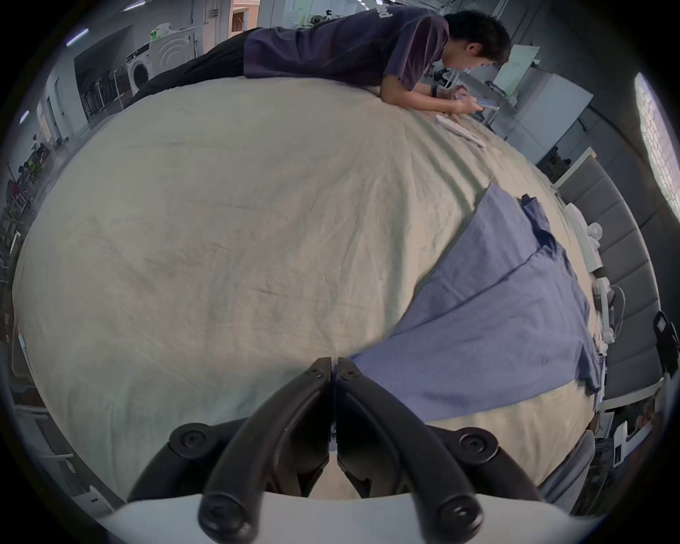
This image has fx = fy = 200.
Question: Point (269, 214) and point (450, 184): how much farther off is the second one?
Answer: 3.0 inches

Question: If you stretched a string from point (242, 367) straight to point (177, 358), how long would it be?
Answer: 1.9 inches

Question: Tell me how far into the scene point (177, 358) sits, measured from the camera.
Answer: 3.7 inches

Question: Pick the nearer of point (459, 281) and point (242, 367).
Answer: point (242, 367)

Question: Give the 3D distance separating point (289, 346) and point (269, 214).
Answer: 4.0 inches

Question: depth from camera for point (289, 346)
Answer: 4.5 inches

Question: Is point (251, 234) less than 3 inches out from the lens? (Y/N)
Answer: N

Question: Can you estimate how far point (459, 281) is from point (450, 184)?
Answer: 5.8 inches

